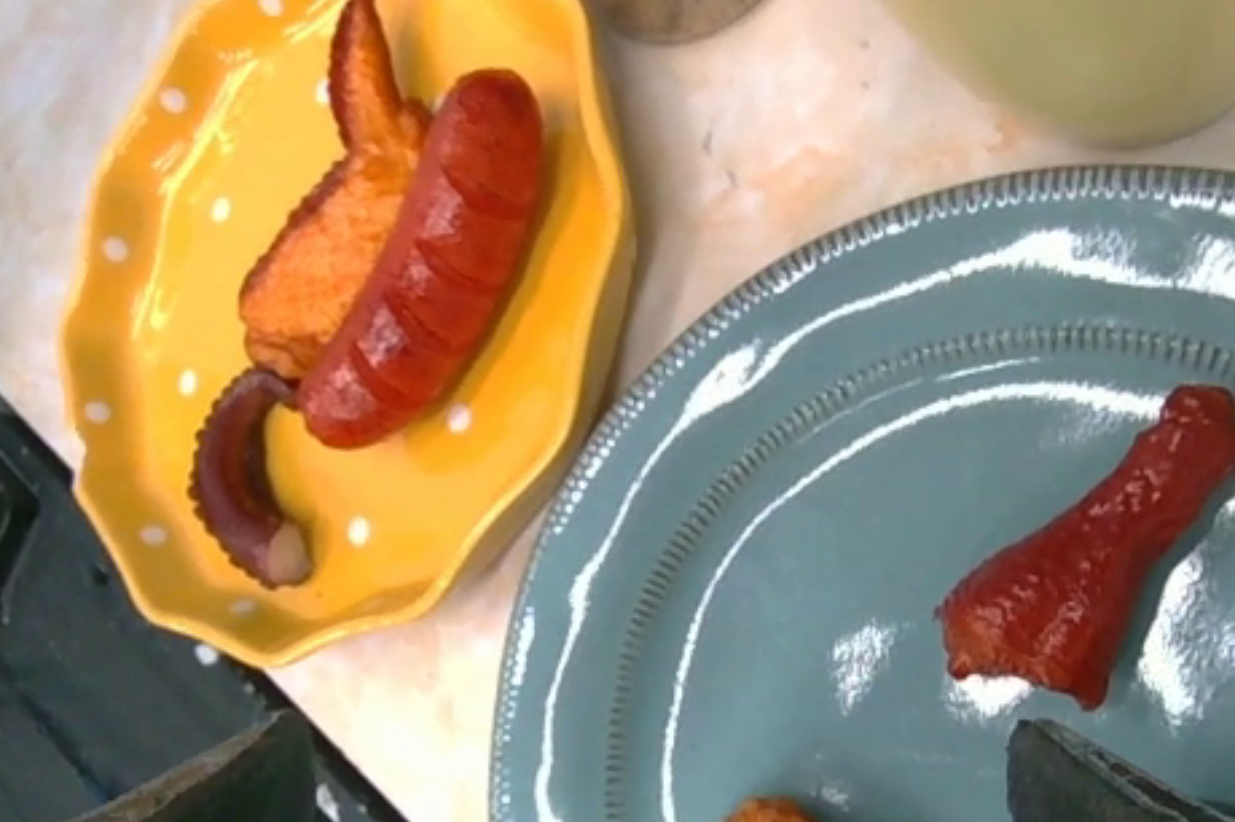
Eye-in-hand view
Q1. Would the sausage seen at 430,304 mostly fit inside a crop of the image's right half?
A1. No

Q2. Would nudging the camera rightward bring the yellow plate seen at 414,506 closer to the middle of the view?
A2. No

